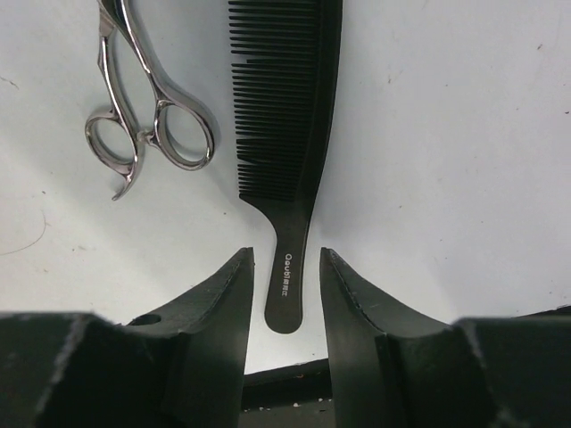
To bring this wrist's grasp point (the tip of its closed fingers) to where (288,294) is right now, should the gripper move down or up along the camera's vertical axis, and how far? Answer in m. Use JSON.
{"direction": "down", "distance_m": 0.024}

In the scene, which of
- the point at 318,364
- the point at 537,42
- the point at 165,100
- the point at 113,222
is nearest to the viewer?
the point at 537,42

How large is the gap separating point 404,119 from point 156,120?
0.093 meters

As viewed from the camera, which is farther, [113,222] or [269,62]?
[113,222]

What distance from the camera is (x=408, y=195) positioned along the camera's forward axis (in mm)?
141

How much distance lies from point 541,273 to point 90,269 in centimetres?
23.2

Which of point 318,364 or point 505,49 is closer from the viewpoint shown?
point 505,49

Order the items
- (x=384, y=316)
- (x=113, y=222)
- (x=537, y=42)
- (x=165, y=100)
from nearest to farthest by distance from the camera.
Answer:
(x=384, y=316) → (x=537, y=42) → (x=165, y=100) → (x=113, y=222)

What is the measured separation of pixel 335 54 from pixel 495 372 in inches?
4.11

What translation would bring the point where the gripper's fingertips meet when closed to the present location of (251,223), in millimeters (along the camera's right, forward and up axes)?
(-17, 12, 14)

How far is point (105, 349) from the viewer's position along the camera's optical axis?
0.038 meters

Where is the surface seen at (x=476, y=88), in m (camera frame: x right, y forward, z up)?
(0.062, 0.114, 0.042)

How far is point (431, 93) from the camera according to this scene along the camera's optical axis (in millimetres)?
117

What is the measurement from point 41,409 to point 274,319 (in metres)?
0.175

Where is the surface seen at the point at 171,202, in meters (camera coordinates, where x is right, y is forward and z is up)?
(-0.055, 0.162, 0.006)

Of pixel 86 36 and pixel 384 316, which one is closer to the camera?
pixel 384 316

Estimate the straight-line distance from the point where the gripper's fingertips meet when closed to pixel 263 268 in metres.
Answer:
0.033

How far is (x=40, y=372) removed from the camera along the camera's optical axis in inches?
1.24

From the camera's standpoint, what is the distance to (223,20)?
113 mm

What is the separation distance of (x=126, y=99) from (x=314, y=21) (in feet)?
0.252

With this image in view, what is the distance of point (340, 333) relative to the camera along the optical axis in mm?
94

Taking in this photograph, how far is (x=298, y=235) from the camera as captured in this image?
6.24 inches

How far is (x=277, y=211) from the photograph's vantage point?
0.497 feet

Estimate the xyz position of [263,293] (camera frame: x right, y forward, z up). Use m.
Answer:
(-0.014, 0.190, -0.042)

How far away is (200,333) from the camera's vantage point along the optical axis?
2.54 inches

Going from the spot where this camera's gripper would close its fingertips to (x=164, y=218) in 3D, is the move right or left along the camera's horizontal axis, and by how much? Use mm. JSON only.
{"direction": "left", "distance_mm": 59}

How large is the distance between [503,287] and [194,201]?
0.150 m
